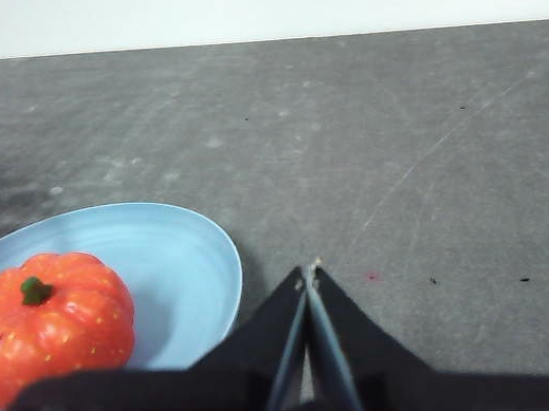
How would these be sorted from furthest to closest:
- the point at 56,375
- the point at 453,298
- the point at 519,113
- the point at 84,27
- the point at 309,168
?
1. the point at 84,27
2. the point at 519,113
3. the point at 309,168
4. the point at 453,298
5. the point at 56,375

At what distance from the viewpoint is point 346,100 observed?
1.692 feet

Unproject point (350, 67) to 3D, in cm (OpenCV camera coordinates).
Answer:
(9.8, -17.9, 60.2)

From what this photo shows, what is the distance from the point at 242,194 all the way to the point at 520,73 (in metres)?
0.35

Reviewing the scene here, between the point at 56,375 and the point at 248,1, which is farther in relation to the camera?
the point at 248,1

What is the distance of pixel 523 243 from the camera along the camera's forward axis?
0.30 m

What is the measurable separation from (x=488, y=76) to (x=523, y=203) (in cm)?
24.7

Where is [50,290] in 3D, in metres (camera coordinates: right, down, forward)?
(-0.107, 0.040, 0.239)

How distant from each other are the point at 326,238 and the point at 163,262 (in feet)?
0.37

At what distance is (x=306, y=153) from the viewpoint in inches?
17.03

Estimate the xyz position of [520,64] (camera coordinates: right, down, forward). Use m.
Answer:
(0.287, -0.164, 0.535)

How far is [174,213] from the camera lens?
34.6 centimetres

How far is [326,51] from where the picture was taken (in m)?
0.67

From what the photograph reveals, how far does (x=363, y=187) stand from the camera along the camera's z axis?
37.7 cm

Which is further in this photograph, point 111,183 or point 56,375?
point 111,183

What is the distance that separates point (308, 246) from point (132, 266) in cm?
12.1

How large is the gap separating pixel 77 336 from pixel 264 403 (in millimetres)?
175

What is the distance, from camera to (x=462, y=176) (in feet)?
1.21

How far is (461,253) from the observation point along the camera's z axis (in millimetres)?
301

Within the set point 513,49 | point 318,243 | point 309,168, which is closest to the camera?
point 318,243

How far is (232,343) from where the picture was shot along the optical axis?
0.09 metres

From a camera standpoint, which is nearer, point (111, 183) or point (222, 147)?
point (111, 183)

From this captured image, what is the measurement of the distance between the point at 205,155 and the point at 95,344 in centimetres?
25.6
